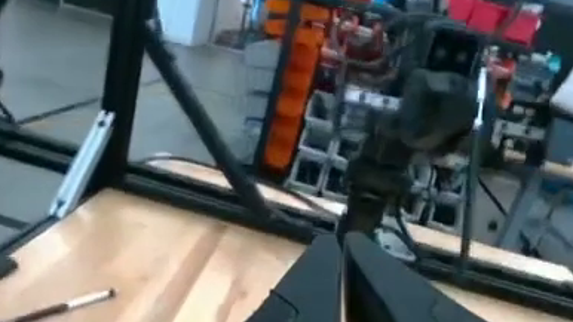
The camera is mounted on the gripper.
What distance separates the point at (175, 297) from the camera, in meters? 0.482 m
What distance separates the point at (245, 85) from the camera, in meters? 2.736 m
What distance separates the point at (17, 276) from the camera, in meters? 0.453 m
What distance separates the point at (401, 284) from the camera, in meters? 0.076 m
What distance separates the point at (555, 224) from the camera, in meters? 3.208 m
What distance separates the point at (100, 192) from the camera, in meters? 0.654 m
